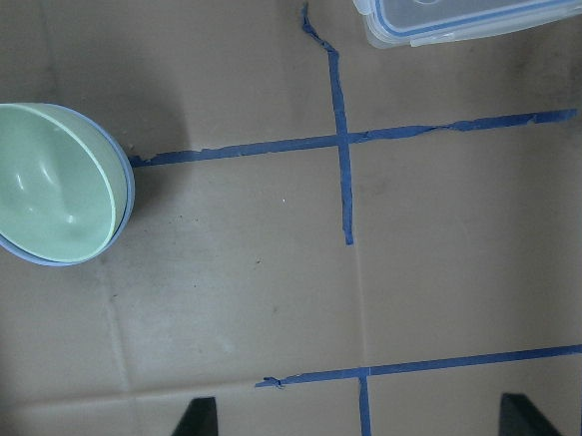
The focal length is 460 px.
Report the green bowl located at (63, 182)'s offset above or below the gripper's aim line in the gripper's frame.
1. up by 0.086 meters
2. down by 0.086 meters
1

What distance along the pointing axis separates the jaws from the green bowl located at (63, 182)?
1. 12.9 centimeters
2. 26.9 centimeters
2

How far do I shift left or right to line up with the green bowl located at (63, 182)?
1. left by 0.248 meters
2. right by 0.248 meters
1

